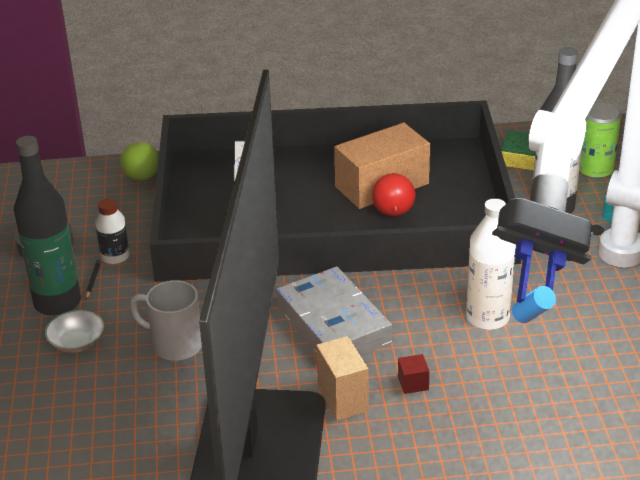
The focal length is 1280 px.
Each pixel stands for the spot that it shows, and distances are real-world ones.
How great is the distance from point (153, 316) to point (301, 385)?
24.1 centimetres

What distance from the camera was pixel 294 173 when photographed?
2.32 m

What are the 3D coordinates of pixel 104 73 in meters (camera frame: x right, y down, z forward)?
(-0.689, -0.533, 4.079)

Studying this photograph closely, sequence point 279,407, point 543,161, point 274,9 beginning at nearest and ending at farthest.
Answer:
point 543,161, point 279,407, point 274,9

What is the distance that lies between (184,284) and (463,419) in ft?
1.52

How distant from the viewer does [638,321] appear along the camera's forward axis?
196.8cm

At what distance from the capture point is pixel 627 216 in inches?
79.90

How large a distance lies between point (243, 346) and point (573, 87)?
563 millimetres

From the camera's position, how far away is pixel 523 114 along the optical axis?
381.1 cm

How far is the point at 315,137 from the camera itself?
2.38 m

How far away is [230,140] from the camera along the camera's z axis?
2380 millimetres

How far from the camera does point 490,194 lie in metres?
2.25

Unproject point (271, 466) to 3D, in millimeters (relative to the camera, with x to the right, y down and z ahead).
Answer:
(-66, 308, 1732)

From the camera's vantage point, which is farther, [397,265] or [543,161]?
[397,265]

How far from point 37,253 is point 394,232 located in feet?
1.84

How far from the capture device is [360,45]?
4.18 meters

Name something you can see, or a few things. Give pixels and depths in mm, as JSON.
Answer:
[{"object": "bowl", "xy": [74, 331], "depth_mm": 1978}]

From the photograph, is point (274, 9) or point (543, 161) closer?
point (543, 161)
